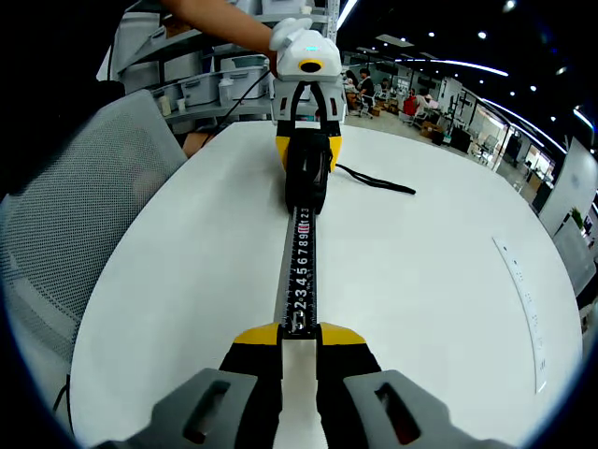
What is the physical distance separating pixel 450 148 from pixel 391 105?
7.176 ft

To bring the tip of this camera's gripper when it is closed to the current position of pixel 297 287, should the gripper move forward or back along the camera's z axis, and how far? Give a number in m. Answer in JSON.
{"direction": "forward", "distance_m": 0.021}

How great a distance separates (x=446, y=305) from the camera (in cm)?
15.1

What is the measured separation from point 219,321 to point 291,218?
0.13m

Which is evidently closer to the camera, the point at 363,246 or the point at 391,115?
the point at 363,246

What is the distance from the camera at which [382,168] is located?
0.34m

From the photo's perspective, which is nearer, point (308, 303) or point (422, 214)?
point (308, 303)

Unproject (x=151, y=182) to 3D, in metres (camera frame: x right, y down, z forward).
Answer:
(-0.267, -0.086, 0.267)

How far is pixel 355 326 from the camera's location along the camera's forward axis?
0.14 meters

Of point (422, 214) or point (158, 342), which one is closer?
point (158, 342)

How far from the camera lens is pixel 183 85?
92.5cm

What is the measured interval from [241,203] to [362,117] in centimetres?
452.7

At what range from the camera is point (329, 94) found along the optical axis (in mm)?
214

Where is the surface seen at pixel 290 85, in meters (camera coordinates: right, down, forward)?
(-0.017, -0.193, 0.210)

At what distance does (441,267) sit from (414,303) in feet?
0.22

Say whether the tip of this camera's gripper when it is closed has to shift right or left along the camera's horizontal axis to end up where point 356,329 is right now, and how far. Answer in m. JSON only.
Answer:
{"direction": "right", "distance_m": 0.039}

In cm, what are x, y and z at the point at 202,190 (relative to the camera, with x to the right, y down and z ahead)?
(-14.6, -5.9, 25.7)

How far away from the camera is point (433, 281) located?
172 millimetres

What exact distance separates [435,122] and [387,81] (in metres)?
1.93

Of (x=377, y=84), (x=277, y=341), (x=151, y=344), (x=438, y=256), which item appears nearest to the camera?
(x=277, y=341)

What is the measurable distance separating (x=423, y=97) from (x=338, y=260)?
560.9cm

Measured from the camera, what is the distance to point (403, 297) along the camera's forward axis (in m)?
0.16

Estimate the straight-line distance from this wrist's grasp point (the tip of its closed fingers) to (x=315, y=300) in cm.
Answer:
1.9

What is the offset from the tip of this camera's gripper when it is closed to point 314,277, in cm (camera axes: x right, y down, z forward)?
(0.5, -2.5, 2.7)

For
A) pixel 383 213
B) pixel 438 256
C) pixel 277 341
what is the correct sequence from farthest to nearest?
pixel 383 213 > pixel 438 256 > pixel 277 341

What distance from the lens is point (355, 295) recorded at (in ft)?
0.53

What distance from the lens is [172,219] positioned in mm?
211
